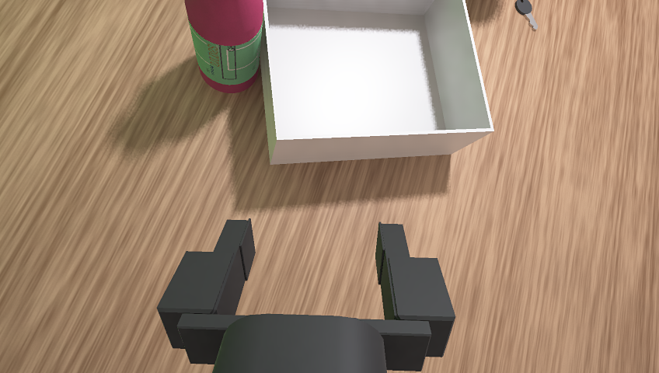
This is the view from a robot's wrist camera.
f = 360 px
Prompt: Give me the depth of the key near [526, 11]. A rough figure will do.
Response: about 0.40 m

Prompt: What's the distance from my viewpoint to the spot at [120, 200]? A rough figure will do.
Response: about 0.27 m

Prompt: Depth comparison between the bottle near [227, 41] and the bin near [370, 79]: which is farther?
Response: the bin

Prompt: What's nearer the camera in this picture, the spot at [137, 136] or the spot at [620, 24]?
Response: the spot at [137, 136]

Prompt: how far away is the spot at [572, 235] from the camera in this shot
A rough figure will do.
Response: about 0.35 m

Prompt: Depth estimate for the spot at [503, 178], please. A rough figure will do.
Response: about 0.35 m

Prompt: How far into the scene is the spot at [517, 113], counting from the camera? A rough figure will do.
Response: about 0.37 m

